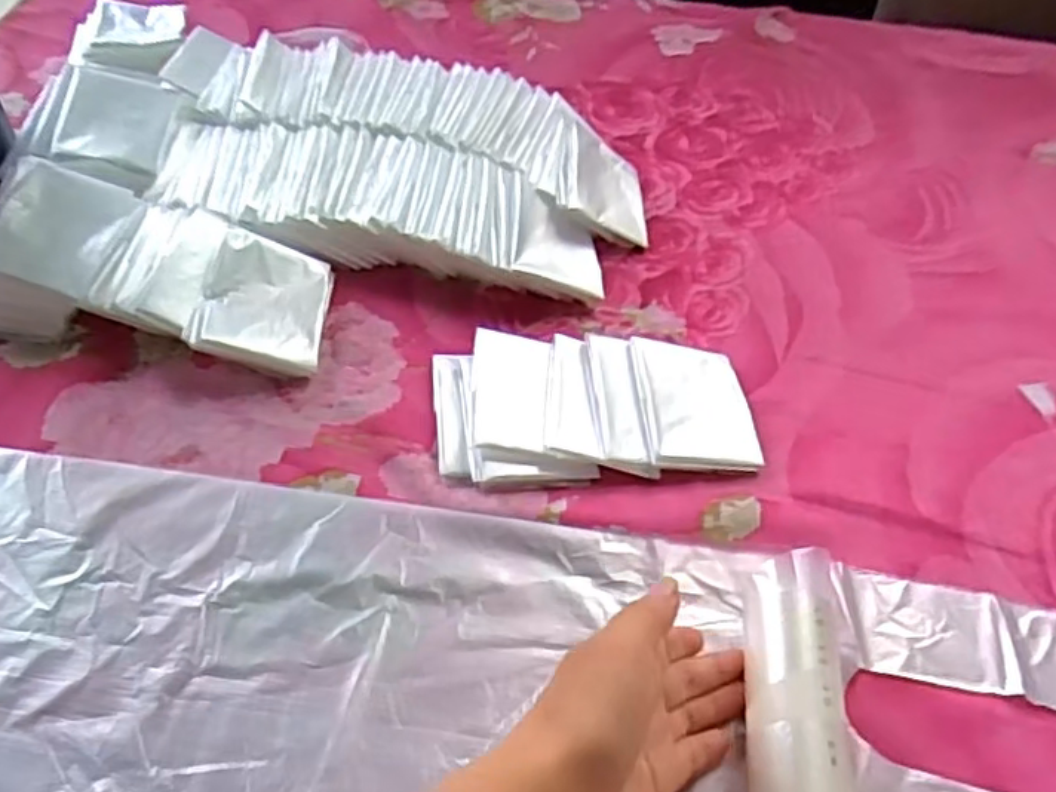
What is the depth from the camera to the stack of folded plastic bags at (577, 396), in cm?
45.5
